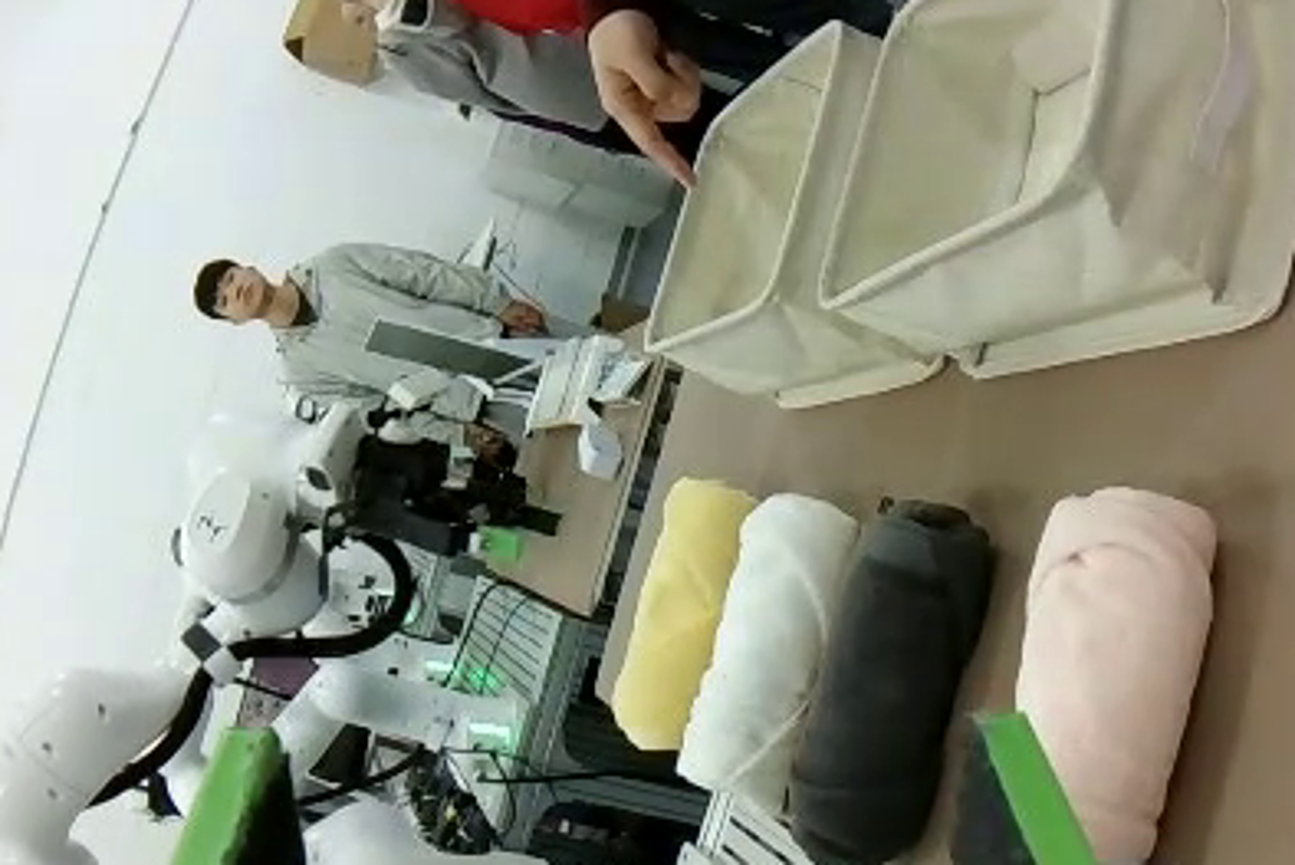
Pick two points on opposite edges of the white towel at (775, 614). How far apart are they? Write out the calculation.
Physical size ≈ 20.0 cm
Edge pixels: (729, 786), (807, 497)
Size in pixels = √((807 - 729)² + (786 - 497)²) = 299 px
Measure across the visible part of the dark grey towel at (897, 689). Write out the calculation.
Physical size ≈ 7.6 cm
Edge pixels: (822, 669), (952, 705)
Size in pixels = √((952 - 822)² + (705 - 669)²) = 135 px
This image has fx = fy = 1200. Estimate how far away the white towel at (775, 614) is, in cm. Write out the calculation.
Distance from the camera = focal length × physical size / size in pixels = 1200 × 20.0 / 299 = 80.3 cm
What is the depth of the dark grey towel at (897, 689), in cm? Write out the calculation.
Distance from the camera = focal length × physical size / size in pixels = 1200 × 7.6 / 135 = 67.6 cm
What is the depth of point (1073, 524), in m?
0.495
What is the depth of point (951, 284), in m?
0.602
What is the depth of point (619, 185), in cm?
480.5
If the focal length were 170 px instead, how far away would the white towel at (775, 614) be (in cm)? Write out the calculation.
Distance from the camera = focal length × physical size / size in pixels = 170 × 20.0 / 299 = 11.4 cm
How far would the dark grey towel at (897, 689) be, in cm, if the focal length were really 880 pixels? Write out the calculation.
Distance from the camera = focal length × physical size / size in pixels = 880 × 7.6 / 135 = 49.5 cm
